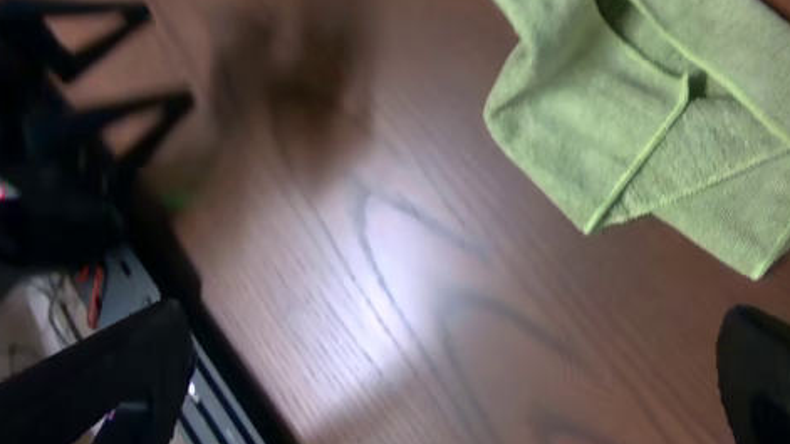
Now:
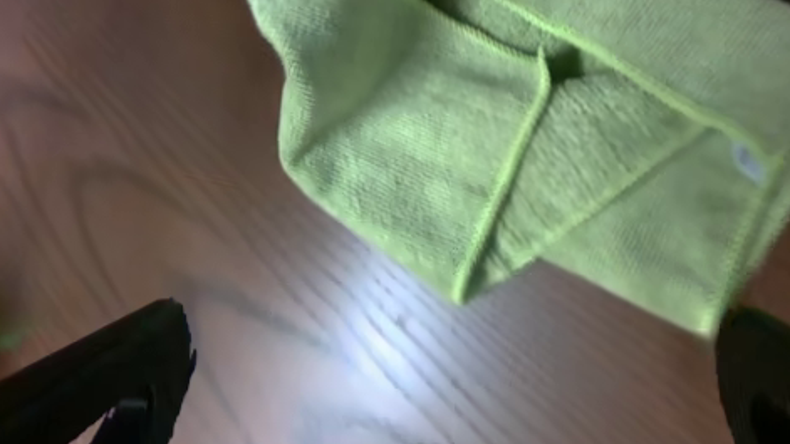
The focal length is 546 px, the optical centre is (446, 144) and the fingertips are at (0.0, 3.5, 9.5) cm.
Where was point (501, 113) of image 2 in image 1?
[649, 112]
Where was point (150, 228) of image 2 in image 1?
[337, 142]
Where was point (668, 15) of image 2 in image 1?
[782, 73]
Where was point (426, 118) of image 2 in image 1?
[592, 104]
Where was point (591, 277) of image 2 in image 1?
[684, 231]
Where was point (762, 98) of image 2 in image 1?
out of view
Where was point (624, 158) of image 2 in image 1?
[729, 158]
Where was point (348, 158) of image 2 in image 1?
[528, 121]
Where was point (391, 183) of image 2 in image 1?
[558, 144]
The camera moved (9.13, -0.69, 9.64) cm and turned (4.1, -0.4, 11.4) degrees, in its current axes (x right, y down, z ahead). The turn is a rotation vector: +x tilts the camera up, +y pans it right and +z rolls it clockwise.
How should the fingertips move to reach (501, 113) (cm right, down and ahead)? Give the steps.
In image 1: (649, 112)
Lens distortion: small
Corrected for the turn = (649, 112) rotated by (-4.1, 0.4, -11.4) degrees = (646, 111)
Shift in x = 646 - 501 = 145 px
Pixels from centre = 646 - 446 = 200 px
Depth = (focal length * move right - pixels from centre * move ahead) / shift = (546 * 9.13 - 200 * 9.64) / 145 = (4984.98 - 1928) / 145 = 3056.98 / 145 = 21.1 cm
Right of the camera = (x - centre x) * depth / focal length = (501 - 446) * 21.1 / 546 = 2.1 cm
Down from the camera = (y - centre y) * depth / focal length = (113 - 144) * 21.1 / 546 = -1.2 cm
From the fingertips = (right, down, depth) - fingertips = (2.1, -1.2, 21.1) - (0.0, 3.5, 9.5) = (2.1, -4.7, 11.6) cm
Between the fingers? no
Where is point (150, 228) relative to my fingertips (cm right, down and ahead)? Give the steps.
In image 1: (337, 142)
Lens distortion: small
Corrected for the turn = (337, 142) rotated by (-4.1, 0.4, -11.4) degrees = (346, 202)
Shift in x = 346 - 150 = 196 px
Pixels from centre = 346 - 446 = -100 px
Depth = (focal length * move right - pixels from centre * move ahead) / shift = (546 * 9.13 - (-100) * 9.64) / 196 = (4984.98 - (-964)) / 196 = 5948.98 / 196 = 30.4 cm
Right of the camera: about -16.7 cm
Down from the camera: about 4.7 cm
From the fingertips = (right, down, depth) - fingertips = (-16.7, 4.7, 30.4) - (0.0, 3.5, 9.5) = (-16.7, 1.2, 20.9) cm
Between the fingers? no
